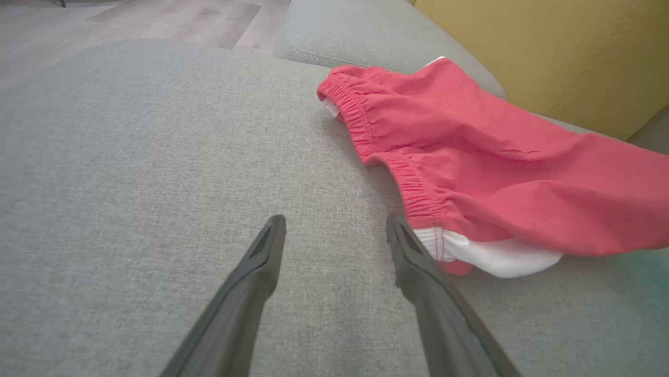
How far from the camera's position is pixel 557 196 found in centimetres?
17.9

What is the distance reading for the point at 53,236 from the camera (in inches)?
4.97

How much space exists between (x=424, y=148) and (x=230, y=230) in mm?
151

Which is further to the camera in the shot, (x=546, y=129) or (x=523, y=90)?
(x=523, y=90)

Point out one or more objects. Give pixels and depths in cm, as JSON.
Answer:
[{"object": "yellow backrest", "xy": [549, 47], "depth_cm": 54.9}]

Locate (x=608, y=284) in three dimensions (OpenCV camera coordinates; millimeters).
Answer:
(203, 63, 179)

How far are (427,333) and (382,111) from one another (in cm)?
15.9

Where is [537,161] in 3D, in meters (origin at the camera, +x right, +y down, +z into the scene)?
(0.172, -0.033, 0.213)

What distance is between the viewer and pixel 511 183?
21.2 cm

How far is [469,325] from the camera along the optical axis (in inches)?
2.40

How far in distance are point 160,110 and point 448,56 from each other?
61.8cm

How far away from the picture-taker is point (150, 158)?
0.559 ft

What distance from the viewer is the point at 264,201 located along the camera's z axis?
0.164 metres

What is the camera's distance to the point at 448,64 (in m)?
0.296

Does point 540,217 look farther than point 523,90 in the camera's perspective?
No

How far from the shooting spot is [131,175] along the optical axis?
0.522 feet

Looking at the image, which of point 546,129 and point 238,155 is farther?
point 546,129

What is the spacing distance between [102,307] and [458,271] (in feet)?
0.605
